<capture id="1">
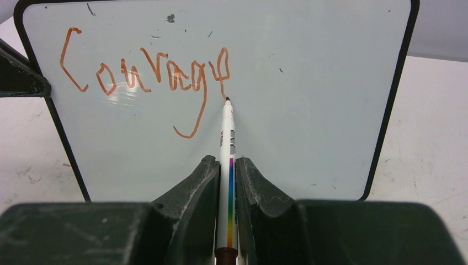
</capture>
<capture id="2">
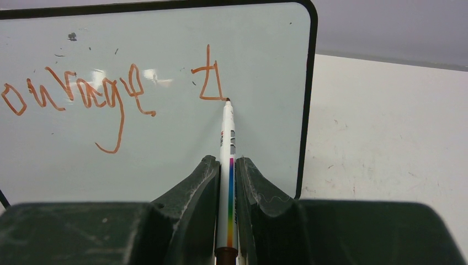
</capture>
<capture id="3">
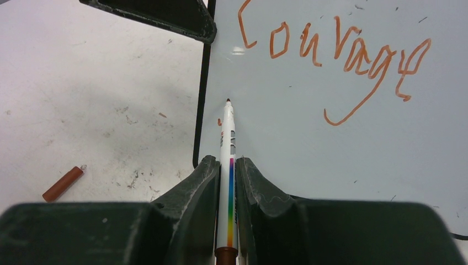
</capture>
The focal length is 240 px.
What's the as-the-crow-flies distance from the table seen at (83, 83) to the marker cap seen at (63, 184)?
15.8 cm.

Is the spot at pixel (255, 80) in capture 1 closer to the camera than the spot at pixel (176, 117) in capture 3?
Yes.

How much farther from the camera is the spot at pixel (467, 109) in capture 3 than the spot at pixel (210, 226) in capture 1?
9.3 cm.

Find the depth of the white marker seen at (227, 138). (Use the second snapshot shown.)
16.2 cm.

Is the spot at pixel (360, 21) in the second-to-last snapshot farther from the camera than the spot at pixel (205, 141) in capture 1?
Yes.

